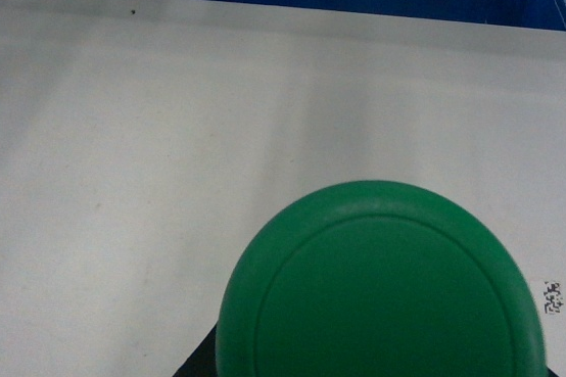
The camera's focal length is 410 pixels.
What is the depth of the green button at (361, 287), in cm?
7.1
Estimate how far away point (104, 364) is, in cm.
21.9
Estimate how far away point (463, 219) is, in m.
0.071
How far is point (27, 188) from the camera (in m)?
0.279
